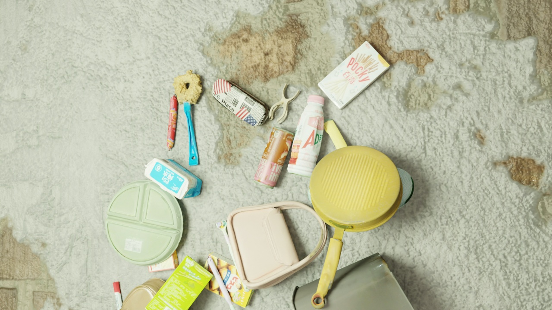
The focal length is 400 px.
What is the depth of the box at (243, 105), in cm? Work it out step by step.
Edge pixels: (213, 85), (265, 120)
Actual span across the view: about 15.8 cm
Apparent span = sqrt((265 - 213)^2 + (120 - 85)^2) = 63 px
Depth = focal length * actual span / apparent span = 400 * 15.8 / 63 = 100.3 cm
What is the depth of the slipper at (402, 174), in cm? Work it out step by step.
Edge pixels: (311, 202), (411, 177)
Actual span across the view: about 24.1 cm
Apparent span = sqrt((411 - 311)^2 + (202 - 177)^2) = 103 px
Depth = focal length * actual span / apparent span = 400 * 24.1 / 103 = 93.6 cm
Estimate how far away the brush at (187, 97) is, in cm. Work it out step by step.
Edge pixels: (181, 75), (198, 164)
Actual span across the view: about 24.2 cm
Apparent span = sqrt((198 - 181)^2 + (164 - 75)^2) = 91 px
Depth = focal length * actual span / apparent span = 400 * 24.2 / 91 = 106.4 cm
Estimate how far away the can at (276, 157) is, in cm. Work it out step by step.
Edge pixels: (284, 129), (263, 185)
Actual span across the view: about 14.9 cm
Apparent span = sqrt((284 - 263)^2 + (185 - 129)^2) = 60 px
Depth = focal length * actual span / apparent span = 400 * 14.9 / 60 = 99.3 cm
